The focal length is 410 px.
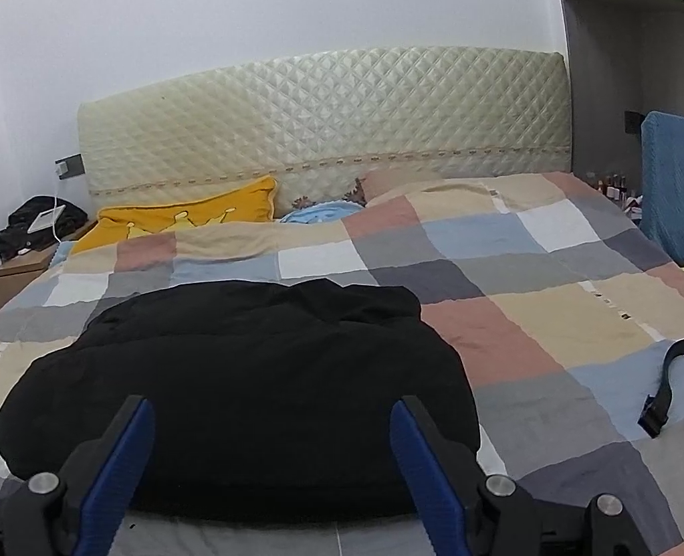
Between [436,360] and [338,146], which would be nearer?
[436,360]

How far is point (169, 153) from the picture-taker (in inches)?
49.15

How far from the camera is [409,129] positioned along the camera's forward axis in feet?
4.082

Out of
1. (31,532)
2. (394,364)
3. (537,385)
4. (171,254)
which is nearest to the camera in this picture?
(31,532)

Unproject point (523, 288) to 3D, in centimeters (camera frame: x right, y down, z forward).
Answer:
(36.1, 1.6, 75.9)

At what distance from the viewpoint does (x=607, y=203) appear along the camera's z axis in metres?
0.991

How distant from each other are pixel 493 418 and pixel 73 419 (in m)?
0.480

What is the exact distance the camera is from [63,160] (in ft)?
4.394

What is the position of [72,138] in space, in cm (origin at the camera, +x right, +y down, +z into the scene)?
(-103.4, -57.5, 130.4)

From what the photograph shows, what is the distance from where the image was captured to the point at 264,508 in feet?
1.079

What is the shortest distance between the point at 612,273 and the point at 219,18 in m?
1.371

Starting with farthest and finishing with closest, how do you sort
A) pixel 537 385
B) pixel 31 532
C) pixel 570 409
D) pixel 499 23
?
1. pixel 499 23
2. pixel 537 385
3. pixel 570 409
4. pixel 31 532

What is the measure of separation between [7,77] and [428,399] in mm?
1915

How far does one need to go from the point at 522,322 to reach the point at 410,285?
237 mm

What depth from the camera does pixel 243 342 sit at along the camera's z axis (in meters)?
0.411

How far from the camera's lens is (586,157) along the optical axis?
4.256 ft

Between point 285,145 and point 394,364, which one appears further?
point 285,145

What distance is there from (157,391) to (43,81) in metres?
1.574

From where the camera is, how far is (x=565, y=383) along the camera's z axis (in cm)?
50.7

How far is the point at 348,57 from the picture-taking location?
1163 mm

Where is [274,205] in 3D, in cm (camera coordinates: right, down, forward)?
(-21.7, -24.0, 132.4)

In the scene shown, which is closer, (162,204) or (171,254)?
(171,254)

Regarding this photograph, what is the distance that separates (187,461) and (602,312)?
0.713m
